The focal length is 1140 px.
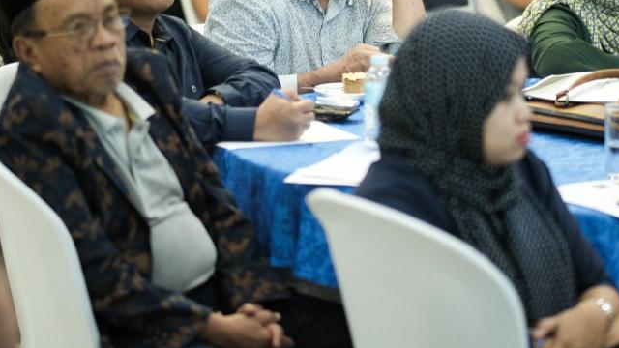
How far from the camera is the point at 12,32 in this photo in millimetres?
2330

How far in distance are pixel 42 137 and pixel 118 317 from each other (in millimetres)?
365

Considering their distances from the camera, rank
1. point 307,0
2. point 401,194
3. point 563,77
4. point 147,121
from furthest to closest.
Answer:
point 307,0 → point 563,77 → point 147,121 → point 401,194

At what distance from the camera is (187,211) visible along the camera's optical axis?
91.5 inches

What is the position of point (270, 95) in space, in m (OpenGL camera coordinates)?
(-0.09, 0.19, -2.76)

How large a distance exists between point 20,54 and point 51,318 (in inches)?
20.8

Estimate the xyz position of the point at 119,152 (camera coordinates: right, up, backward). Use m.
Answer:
(-0.37, 0.04, -2.26)

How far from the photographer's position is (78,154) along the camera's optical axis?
217 cm

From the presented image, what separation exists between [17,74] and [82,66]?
13cm

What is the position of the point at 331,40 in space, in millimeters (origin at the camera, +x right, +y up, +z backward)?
(70, 432, -3674)

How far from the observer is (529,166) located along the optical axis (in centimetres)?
210

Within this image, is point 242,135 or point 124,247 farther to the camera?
point 242,135

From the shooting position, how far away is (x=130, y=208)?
7.35 feet

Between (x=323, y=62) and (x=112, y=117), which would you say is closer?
(x=112, y=117)

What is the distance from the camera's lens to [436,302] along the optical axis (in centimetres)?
161

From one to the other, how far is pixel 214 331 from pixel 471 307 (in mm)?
747

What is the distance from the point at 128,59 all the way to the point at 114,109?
0.17 meters

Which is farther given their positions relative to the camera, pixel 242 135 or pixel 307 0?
pixel 307 0

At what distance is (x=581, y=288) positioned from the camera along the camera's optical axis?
2.09 meters

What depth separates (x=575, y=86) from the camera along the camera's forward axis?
284 cm

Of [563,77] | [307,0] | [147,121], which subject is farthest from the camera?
[307,0]

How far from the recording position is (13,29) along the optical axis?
7.60 feet

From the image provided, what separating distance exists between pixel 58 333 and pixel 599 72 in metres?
1.49
